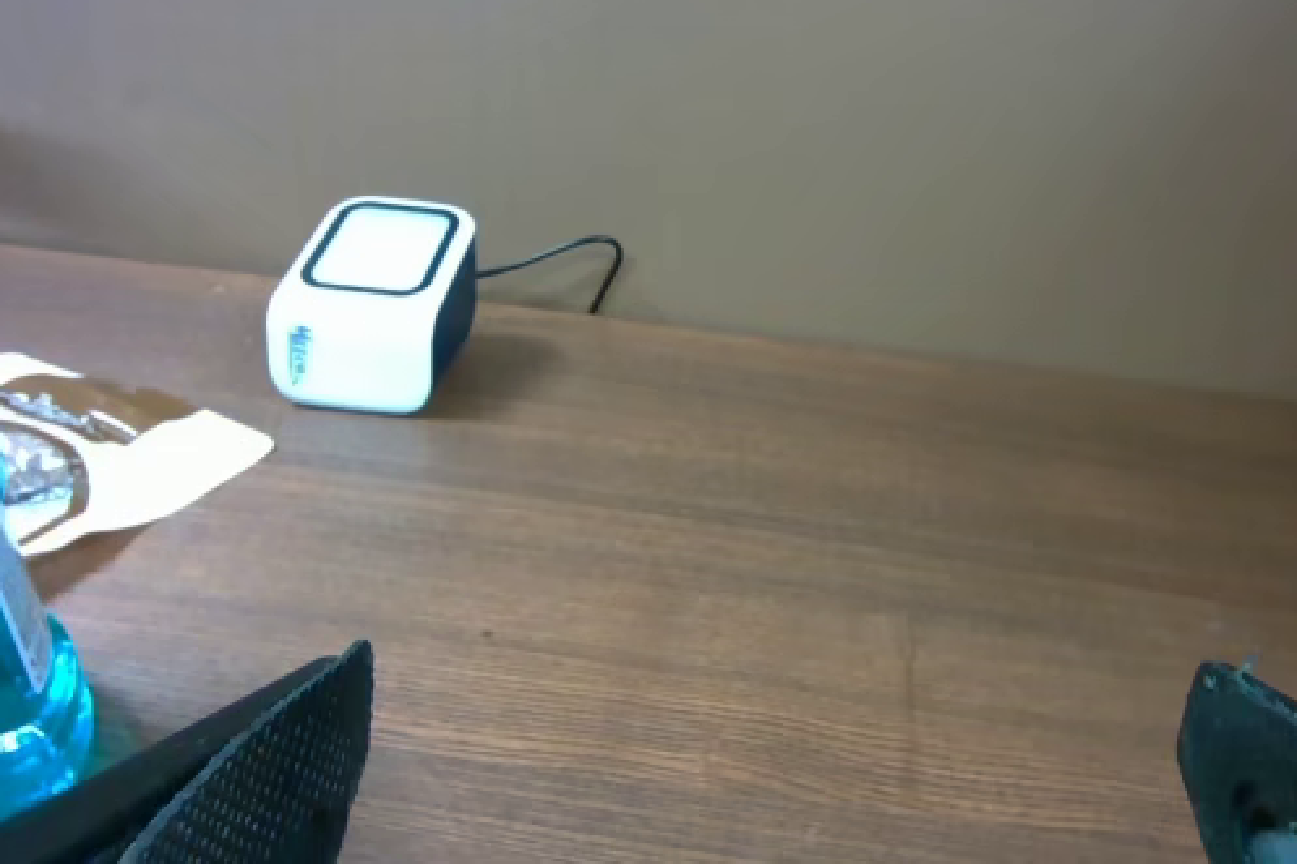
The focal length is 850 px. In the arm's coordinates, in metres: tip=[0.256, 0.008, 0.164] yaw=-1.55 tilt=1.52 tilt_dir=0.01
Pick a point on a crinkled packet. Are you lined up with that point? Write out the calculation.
Crinkled packet: pixel (118, 455)
Spot straight below the gripper: below the image
Offset right in the image ~ -0.286 m
Offset up in the image ~ 0.261 m
Image right, in the arm's axes = (cos(yaw), sin(yaw)) = (cos(-1.55), sin(-1.55)) = (0.021, -1.000)
Image up, in the arm's axes = (-sin(yaw), cos(yaw)) = (1.000, 0.021)
Move = offset right * image right + offset up * image up = -0.286 * (0.021, -1.000) + 0.261 * (1.000, 0.021) = (0.255, 0.291) m
Goal = tip + move = (0.256, 0.008) + (0.255, 0.291) = (0.511, 0.299) m
Distance to move = sqrt(0.255**2 + 0.291**2) = 0.387 m
Lined up (within 0.02 m)? 0.387 >= 0.02, so no
